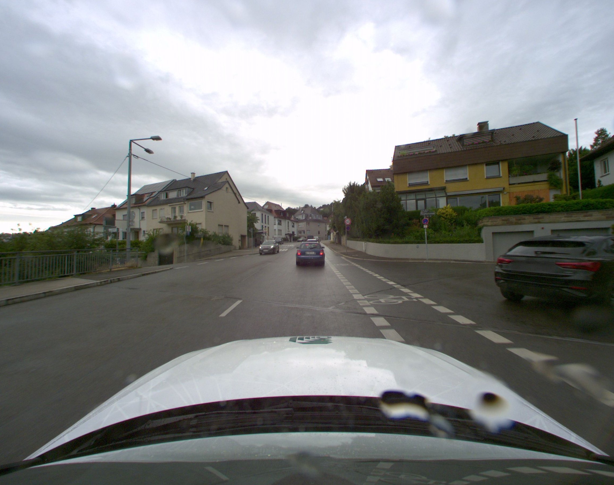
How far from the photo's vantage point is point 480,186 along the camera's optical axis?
23354mm

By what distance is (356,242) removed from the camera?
29615 millimetres

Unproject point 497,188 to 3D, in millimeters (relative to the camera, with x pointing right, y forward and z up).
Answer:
(16689, 22648, 4686)

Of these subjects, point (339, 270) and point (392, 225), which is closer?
point (339, 270)

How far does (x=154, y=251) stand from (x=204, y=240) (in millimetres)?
6255

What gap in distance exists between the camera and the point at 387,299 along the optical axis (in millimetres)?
6616

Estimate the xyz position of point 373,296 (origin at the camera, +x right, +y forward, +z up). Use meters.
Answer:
(1.76, 6.91, -1.41)

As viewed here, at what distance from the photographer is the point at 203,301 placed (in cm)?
673

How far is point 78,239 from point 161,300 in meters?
11.8

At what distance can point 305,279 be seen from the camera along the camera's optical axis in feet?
32.8

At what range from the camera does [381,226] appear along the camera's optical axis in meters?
22.1

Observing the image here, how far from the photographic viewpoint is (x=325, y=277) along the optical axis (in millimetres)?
10537

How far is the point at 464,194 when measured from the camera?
23835 millimetres

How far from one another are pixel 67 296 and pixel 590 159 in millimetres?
47384

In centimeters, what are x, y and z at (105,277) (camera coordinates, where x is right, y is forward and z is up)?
(-929, 1194, -157)

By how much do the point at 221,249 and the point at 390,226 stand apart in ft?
66.0

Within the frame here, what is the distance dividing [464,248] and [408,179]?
32.0ft

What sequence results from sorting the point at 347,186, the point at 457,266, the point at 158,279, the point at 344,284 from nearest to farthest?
the point at 344,284 < the point at 158,279 < the point at 457,266 < the point at 347,186

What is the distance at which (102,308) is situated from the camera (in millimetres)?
6477

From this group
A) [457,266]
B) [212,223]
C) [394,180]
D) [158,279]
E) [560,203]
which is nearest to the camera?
[158,279]

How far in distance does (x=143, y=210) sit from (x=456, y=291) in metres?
44.8

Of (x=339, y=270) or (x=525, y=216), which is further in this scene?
(x=525, y=216)

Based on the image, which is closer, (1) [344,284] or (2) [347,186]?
(1) [344,284]
